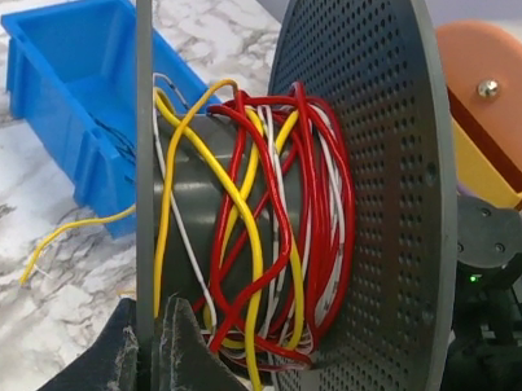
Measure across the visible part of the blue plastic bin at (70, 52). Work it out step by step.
Physical size ≈ 21.6 cm
Edge pixels: (66, 3), (85, 204)
Apparent size = √((85 − 66)² + (204 − 3)²) = 202 px
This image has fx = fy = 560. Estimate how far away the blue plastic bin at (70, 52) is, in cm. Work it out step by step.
Depth = focal length × physical size / apparent size = 560 × 21.6 / 202 = 59.9 cm
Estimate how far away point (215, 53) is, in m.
0.814
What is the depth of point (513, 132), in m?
0.575
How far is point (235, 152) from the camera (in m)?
0.170
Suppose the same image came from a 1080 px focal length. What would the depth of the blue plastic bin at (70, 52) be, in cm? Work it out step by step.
Depth = focal length × physical size / apparent size = 1080 × 21.6 / 202 = 115.5 cm
